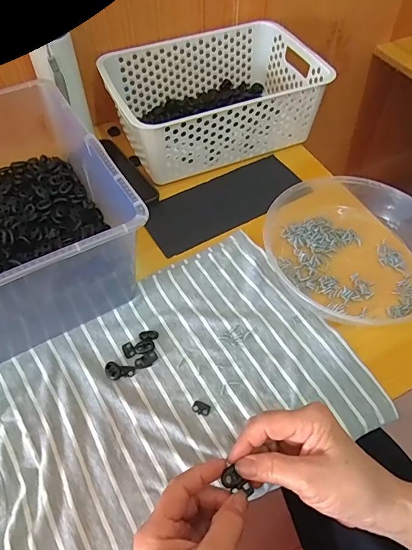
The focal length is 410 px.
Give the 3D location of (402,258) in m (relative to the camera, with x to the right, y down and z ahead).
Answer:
(0.254, -0.021, 0.530)

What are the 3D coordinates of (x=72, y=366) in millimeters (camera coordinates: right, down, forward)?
(-145, 100, 446)

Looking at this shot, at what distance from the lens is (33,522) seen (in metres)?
0.358

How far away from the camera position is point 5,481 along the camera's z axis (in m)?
0.380

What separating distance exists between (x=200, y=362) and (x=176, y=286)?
105 millimetres

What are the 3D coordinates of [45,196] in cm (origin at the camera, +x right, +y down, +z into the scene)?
(-21.3, -10.5, 54.4)

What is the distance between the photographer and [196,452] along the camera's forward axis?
1.289 feet

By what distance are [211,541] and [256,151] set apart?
0.530 m

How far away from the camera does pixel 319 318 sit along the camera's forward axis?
1.576 ft

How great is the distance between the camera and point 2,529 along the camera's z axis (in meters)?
0.356

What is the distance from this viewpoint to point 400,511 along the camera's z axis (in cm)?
29.1

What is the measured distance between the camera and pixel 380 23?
84.8cm

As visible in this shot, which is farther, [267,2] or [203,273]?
[267,2]

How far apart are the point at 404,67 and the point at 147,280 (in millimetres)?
718

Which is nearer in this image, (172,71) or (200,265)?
(200,265)

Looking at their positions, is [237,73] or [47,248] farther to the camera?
[237,73]

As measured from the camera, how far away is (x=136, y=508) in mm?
369

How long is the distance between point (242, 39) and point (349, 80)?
0.353m

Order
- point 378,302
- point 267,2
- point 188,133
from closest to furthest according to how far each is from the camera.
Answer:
1. point 378,302
2. point 188,133
3. point 267,2

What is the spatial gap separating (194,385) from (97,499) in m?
0.137

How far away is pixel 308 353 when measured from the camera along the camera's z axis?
1.496ft

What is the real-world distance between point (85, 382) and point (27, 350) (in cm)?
7.9

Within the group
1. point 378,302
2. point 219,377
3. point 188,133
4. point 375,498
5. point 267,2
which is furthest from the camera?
point 267,2
